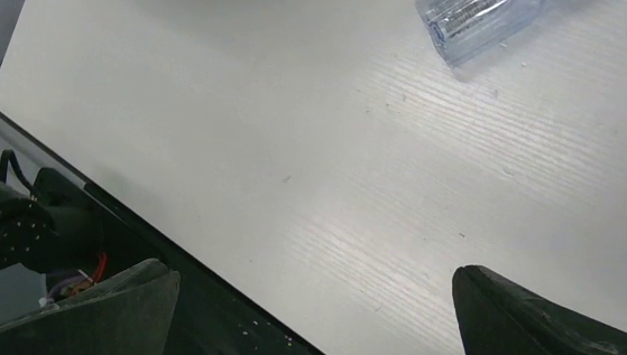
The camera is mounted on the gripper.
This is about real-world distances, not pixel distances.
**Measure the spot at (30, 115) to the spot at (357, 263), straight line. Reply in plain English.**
The estimated distance from the spot at (357, 263) to the spot at (30, 115) is 43.6 centimeters.

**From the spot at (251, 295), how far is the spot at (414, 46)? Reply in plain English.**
The direct distance between the spot at (251, 295) and the spot at (414, 46) works out to 25.5 centimeters.

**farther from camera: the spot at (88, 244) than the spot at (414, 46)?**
Yes

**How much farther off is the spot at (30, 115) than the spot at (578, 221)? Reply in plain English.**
The spot at (30, 115) is more remote from the camera than the spot at (578, 221) by 24.7 centimeters.

